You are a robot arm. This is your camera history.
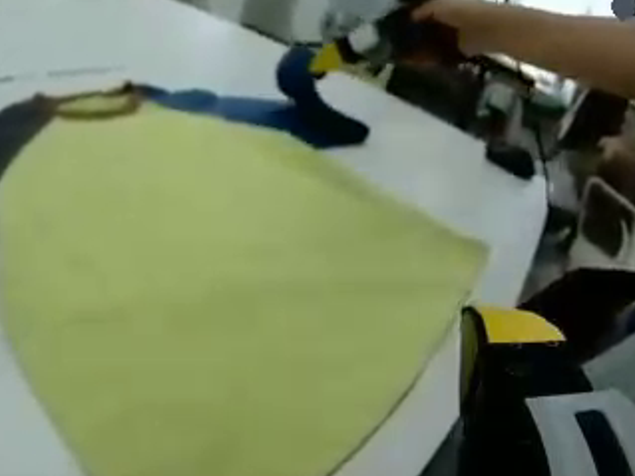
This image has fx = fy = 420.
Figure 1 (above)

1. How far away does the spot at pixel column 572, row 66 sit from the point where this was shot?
320 millimeters
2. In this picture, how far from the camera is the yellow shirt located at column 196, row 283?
265 millimeters
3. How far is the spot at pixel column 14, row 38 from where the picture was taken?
495 millimeters
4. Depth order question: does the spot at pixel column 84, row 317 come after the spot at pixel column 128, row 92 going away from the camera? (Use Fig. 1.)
no
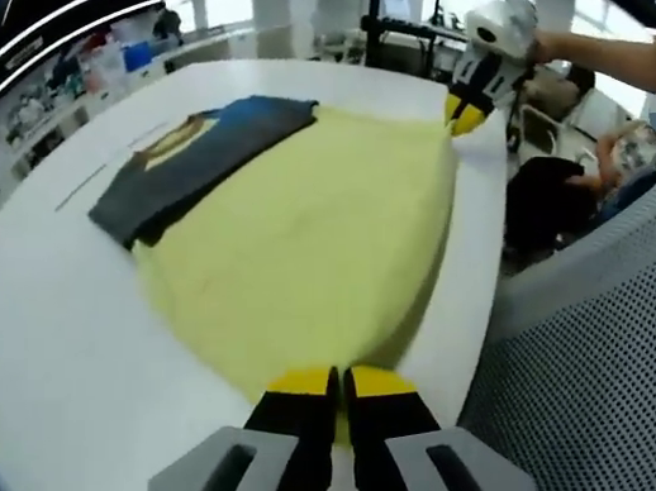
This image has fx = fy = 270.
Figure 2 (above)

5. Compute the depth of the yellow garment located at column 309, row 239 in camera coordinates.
207 millimeters
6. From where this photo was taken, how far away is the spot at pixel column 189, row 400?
130 millimeters
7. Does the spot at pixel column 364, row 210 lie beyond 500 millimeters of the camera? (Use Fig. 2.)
no
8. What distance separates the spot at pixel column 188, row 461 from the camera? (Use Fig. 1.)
174 millimeters
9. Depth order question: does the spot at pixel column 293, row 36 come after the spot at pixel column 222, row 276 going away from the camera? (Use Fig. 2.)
yes
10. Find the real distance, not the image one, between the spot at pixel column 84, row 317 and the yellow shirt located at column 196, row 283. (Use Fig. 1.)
76 millimeters
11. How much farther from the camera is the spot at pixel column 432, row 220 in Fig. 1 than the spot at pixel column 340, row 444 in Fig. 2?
305 millimeters
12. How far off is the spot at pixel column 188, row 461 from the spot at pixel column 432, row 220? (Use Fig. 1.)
326 millimeters
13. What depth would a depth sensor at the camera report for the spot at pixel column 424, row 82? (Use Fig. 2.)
517 millimeters
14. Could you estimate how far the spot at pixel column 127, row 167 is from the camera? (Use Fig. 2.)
299 millimeters
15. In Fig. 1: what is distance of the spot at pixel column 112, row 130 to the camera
371 millimeters
